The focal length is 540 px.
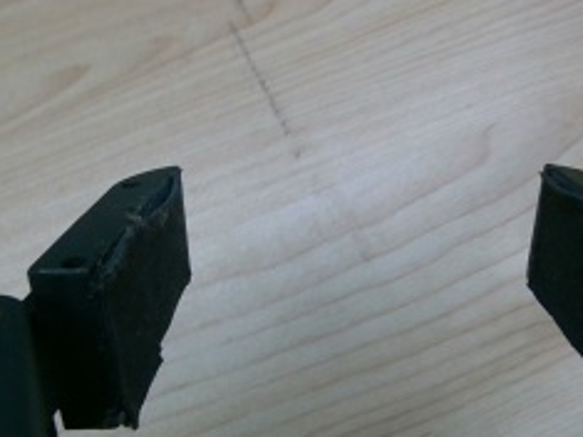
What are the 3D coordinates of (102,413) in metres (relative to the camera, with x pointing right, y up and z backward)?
(-0.027, -0.028, -0.078)

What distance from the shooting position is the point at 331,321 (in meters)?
0.171

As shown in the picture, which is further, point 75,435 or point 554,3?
point 554,3

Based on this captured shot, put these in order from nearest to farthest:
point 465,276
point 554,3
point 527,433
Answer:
point 527,433 < point 465,276 < point 554,3

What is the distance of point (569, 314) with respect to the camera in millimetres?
93

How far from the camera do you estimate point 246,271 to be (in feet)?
0.593

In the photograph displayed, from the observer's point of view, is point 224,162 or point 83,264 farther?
point 224,162

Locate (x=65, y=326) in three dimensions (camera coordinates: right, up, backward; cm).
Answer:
(-3.0, -1.4, -7.4)

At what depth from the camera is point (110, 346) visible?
75 millimetres

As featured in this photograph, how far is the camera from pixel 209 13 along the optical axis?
23.4 centimetres

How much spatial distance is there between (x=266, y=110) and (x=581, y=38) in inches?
5.27

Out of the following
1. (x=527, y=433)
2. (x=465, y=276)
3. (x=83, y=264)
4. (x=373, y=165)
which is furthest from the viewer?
(x=373, y=165)

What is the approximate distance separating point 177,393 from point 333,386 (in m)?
0.047

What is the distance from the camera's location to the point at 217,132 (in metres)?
0.206

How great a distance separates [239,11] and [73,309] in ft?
0.623

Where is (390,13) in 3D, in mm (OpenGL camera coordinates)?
(43, 88, -227)

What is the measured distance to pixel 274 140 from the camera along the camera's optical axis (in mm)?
203

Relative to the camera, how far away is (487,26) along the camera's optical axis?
0.726ft

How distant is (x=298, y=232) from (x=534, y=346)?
0.276 feet

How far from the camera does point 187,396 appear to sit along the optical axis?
0.165 meters

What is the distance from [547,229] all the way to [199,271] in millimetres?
116

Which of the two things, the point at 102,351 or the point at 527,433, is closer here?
the point at 102,351

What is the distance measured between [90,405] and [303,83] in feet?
0.529
